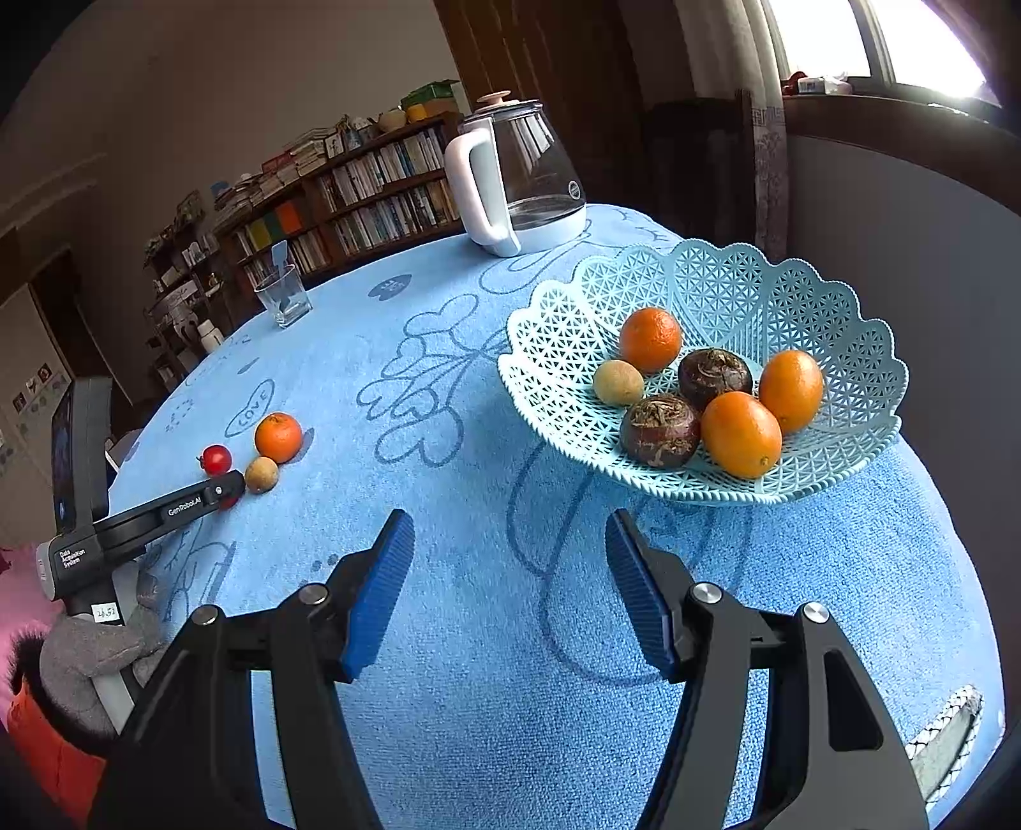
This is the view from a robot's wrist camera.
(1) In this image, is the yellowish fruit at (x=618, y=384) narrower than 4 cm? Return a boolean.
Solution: true
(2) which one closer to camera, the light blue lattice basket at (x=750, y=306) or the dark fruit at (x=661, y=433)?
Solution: The dark fruit is closest.
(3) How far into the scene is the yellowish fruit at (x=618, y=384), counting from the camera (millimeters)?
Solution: It's 203 mm away.
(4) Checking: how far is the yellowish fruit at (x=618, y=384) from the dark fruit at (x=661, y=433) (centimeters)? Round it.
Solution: About 5 cm, straight-line.
